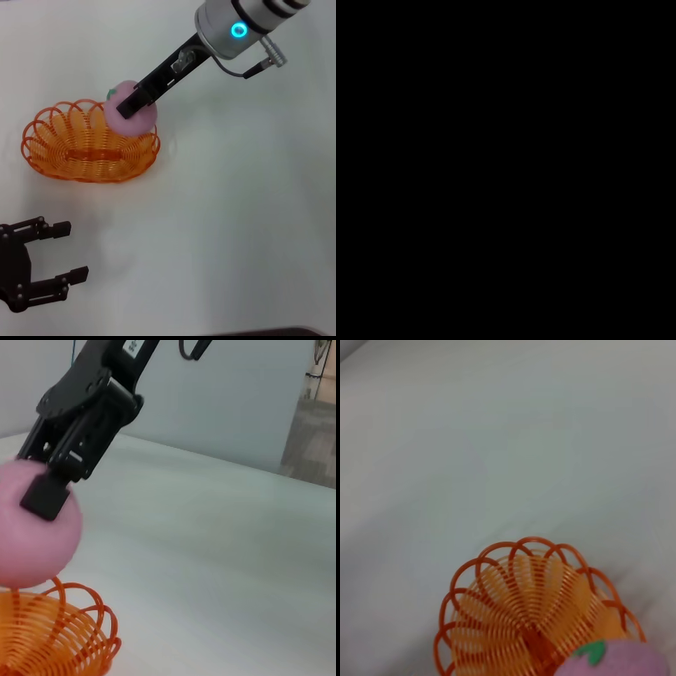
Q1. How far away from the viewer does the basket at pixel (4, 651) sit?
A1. Maybe 29.5 centimeters.

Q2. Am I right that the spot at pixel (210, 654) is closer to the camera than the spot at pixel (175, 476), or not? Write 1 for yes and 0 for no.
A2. 1

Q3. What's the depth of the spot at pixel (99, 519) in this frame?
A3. The depth is 53.6 centimeters.

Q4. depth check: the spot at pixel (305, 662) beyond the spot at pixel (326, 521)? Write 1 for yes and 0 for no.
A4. 0

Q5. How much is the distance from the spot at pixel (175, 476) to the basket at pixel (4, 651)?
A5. ~45.8 centimeters

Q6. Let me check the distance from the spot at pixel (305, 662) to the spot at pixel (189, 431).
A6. The distance is about 56.7 centimeters.

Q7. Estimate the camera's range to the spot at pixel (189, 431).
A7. That's 87.3 centimeters.

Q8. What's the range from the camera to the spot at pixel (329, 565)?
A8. Around 52.5 centimeters.

